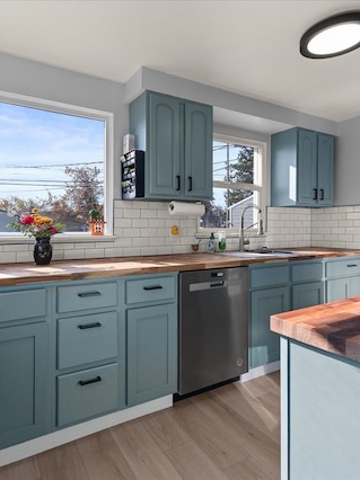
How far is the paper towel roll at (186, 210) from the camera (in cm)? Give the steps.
Opposite edges: (167, 208), (205, 210)
Physical span ≈ 32.6 cm
Span in the image = √((205 − 167)² + (210 − 208)²) = 38 px
Focal length ≈ 310 px
Distance = focal length × physical span / span in the image = 310 × 32.6 / 38 = 265.9 cm
